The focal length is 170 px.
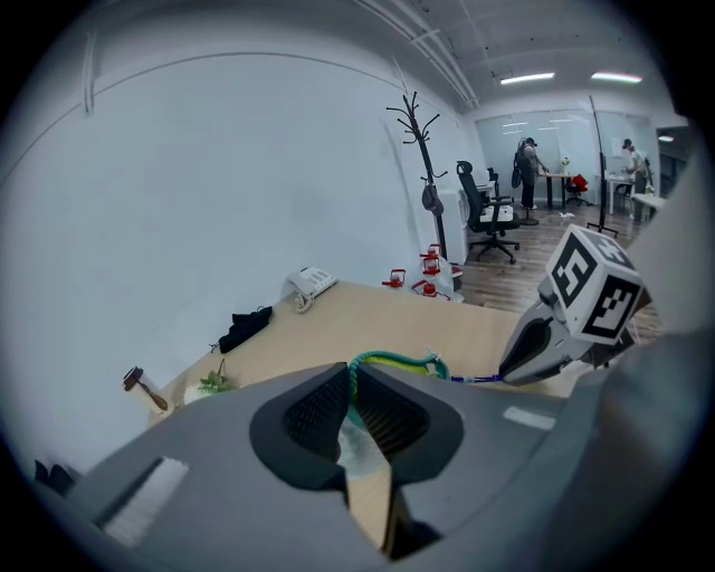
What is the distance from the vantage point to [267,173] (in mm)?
634

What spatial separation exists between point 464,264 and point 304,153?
1.98 m

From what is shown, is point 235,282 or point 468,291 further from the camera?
point 468,291

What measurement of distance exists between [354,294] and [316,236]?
431mm

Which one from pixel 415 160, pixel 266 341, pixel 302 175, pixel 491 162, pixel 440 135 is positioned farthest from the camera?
pixel 491 162

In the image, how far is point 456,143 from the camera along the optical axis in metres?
2.03

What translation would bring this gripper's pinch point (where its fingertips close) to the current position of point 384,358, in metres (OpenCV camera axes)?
(0.018, 0.010, 0.023)

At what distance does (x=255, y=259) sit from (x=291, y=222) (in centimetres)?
24.0

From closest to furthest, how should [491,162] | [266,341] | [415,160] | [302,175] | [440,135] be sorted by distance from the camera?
[266,341]
[302,175]
[415,160]
[440,135]
[491,162]

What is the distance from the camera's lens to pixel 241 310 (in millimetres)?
645

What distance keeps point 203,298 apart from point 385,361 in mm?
743

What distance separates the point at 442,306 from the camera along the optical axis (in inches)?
15.06

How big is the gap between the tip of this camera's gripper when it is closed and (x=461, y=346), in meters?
0.26

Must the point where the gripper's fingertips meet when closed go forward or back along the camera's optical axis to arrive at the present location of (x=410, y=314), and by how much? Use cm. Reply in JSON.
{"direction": "forward", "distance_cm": 29.3}

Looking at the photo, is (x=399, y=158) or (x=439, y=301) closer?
(x=439, y=301)

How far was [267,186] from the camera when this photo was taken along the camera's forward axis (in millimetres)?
646

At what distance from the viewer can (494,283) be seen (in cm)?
138.5

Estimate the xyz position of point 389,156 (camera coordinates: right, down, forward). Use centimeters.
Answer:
(28.3, -101.1, 114.9)

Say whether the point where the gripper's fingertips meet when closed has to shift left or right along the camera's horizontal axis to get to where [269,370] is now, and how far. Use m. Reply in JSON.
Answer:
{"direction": "left", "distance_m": 0.229}

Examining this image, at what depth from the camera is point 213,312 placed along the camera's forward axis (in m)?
0.57

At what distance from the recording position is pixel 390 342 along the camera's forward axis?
13.78 inches

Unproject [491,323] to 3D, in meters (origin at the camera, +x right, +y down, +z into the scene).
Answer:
(0.282, 0.084, 0.285)

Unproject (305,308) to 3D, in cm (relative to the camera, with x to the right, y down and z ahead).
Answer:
(-17.4, 9.4, 58.8)

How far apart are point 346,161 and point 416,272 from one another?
34.54 inches

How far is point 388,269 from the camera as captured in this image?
1.25 m

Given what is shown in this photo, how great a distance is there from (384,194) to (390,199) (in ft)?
0.23

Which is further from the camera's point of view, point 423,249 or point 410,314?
point 423,249
